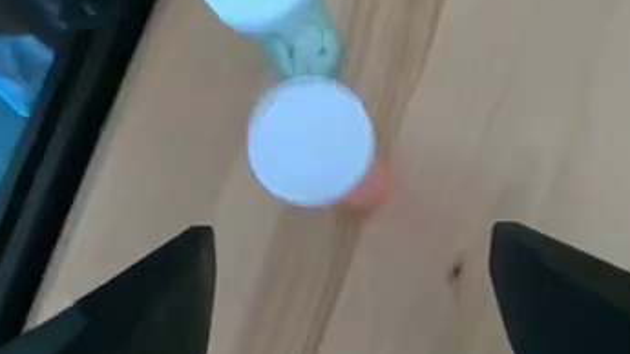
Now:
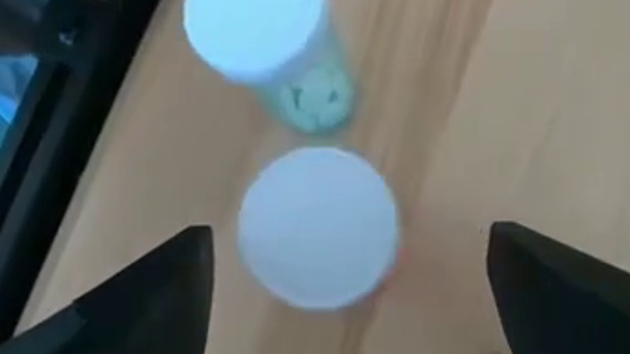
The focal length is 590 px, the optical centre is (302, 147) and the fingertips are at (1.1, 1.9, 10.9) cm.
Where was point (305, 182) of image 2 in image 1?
[302, 108]
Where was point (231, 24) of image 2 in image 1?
out of view
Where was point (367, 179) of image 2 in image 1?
[351, 107]
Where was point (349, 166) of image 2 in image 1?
[338, 95]
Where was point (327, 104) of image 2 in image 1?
[318, 57]
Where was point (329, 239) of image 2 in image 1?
[321, 152]
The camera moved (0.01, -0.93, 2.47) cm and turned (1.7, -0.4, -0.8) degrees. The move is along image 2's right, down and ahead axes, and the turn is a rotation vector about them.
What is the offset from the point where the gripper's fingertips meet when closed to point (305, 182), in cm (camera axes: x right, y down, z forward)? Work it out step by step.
Match in image 1: (302, 108)
Lens distortion: small
Without the rotation = (302, 108) rotated by (-1.7, 0.4, 0.8) degrees = (307, 126)
Disparity in y = 126 - 182 = -56 px
Pixels from centre = 126 - 147 = -21 px
Depth = (focal length · move down - pixels from centre · move ahead) / disparity = (590 · (-0.93) - (-21) · 2.47) / (-56) = (-548.7 - (-51.87)) / (-56) = -496.83 / (-56) = 8.9 cm
Right of the camera = (x - centre x) · depth / focal length = (305 - 302) · 8.9 / 590 = 0.0 cm
Down from the camera = (y - centre y) · depth / focal length = (182 - 147) · 8.9 / 590 = 0.5 cm
Offset = (right, down, depth) - fingertips = (0.0, 0.5, 8.9) - (1.1, 1.9, 10.9) = (-1.1, -1.4, -2.0) cm
Between the fingers? no
